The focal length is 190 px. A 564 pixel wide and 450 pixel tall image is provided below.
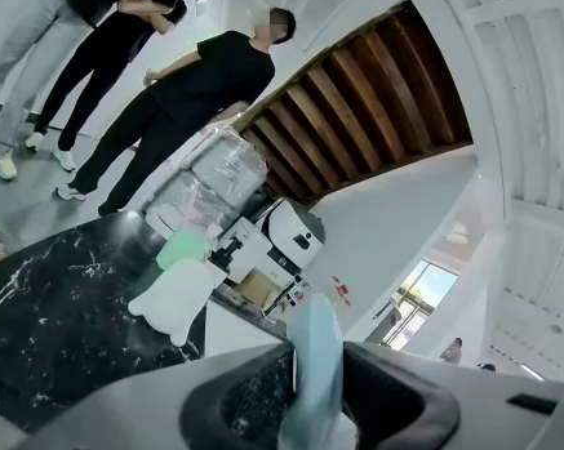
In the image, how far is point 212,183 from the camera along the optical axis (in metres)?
1.35

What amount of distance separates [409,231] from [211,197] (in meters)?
1.43

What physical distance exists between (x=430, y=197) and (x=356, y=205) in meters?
0.74

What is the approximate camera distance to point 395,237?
126.9 centimetres

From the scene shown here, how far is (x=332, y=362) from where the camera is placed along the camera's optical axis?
75 millimetres

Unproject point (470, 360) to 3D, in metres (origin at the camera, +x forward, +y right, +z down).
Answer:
(2.998, 5.062, 3.655)

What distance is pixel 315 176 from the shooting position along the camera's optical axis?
2371mm

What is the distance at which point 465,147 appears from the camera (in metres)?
1.28

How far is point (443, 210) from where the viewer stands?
111.3 centimetres

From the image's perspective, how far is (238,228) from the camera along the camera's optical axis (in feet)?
4.23

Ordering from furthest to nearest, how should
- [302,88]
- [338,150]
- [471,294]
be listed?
1. [338,150]
2. [302,88]
3. [471,294]

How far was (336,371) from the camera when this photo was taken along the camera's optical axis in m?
0.07

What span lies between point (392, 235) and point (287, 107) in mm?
1641

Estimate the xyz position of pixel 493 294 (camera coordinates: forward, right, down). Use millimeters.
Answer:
(1751, 3131, 964)

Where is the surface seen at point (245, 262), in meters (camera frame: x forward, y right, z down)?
(1.152, -0.218, 0.219)

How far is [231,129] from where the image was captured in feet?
4.42

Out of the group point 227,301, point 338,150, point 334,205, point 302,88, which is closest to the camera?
point 227,301

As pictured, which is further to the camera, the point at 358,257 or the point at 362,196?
the point at 362,196

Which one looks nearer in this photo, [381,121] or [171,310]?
[171,310]

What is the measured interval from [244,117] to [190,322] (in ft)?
7.62

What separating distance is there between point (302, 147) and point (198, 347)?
2.10 meters

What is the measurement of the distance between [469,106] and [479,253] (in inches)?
54.65
